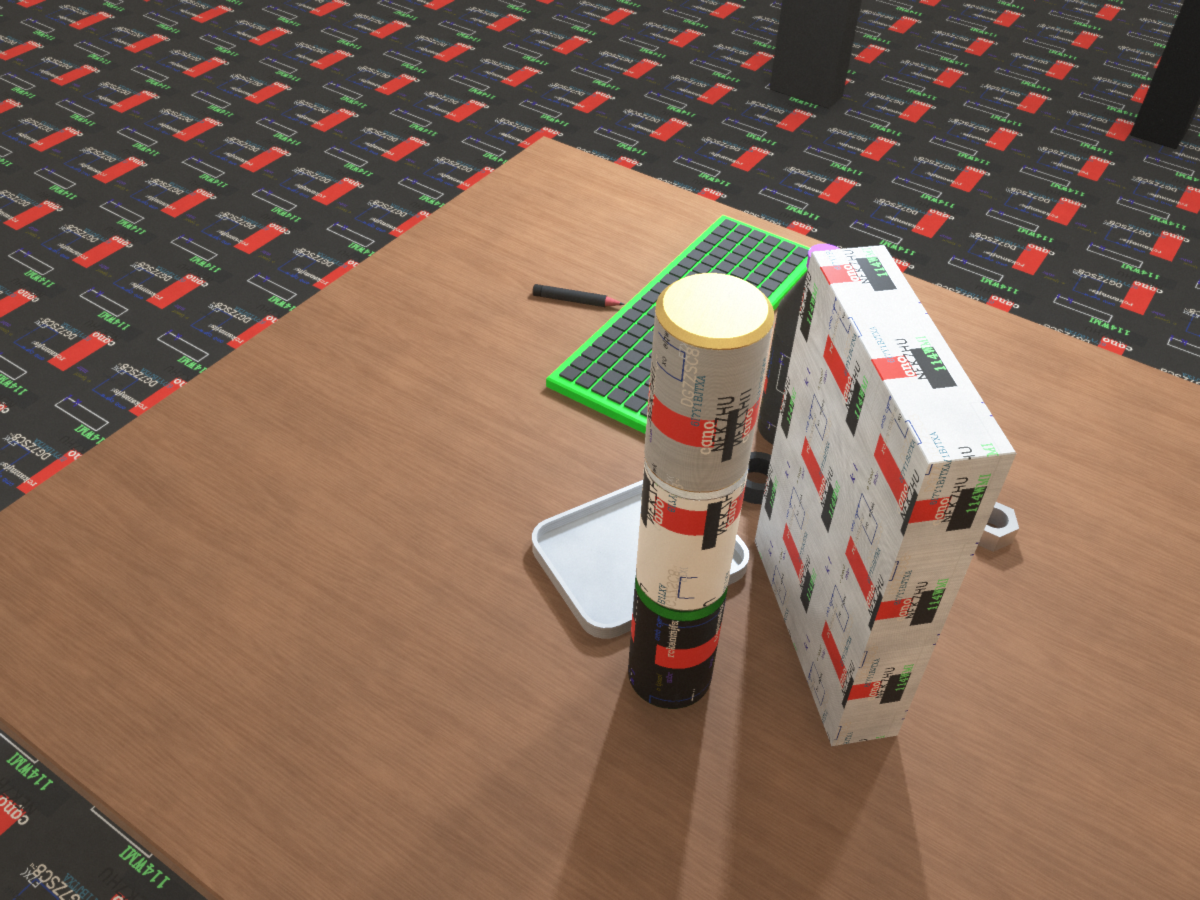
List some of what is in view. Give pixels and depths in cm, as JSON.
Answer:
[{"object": "can", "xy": [672, 651], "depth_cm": 78.8}]

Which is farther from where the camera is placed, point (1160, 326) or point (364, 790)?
point (1160, 326)

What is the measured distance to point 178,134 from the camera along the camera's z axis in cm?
285.7

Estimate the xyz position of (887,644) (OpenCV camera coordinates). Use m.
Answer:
(0.193, 0.130, 0.738)

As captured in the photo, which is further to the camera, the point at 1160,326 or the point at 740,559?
the point at 1160,326

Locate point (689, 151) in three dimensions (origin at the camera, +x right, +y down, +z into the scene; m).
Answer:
(0.233, -0.777, 2.864)

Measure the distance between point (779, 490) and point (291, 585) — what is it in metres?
0.412

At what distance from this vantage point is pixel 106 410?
2128 millimetres

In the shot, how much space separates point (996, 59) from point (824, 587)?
2.967 meters

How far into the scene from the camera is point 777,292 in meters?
1.199

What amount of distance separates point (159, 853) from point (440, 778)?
19.8 cm

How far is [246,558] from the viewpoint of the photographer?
0.939m

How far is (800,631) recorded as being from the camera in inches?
34.20

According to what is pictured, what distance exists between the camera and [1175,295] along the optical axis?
97.64 inches

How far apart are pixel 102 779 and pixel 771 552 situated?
21.26 inches

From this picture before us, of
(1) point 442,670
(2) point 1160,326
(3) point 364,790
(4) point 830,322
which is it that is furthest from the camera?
(2) point 1160,326

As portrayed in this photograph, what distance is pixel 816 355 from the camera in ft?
2.502

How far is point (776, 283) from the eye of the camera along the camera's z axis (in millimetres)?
1205
